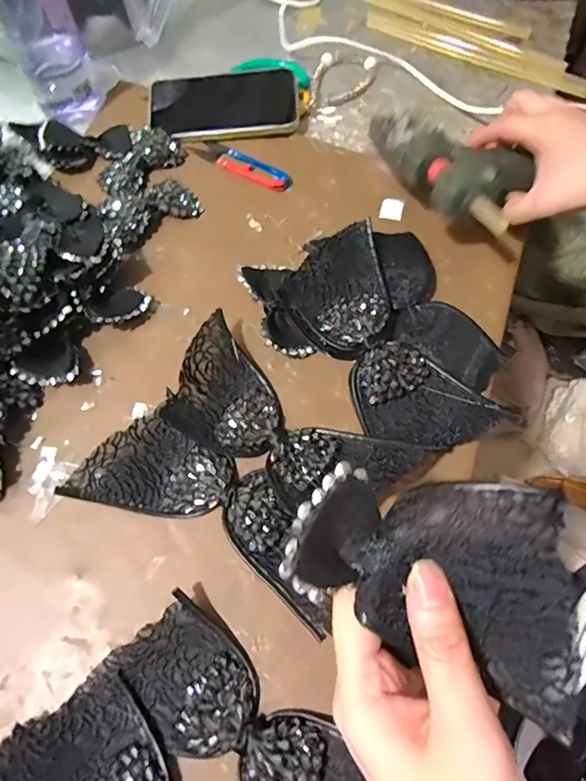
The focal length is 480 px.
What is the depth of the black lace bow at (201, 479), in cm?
35.6
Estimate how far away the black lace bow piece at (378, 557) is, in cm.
19.6
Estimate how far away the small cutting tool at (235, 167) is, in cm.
49.0
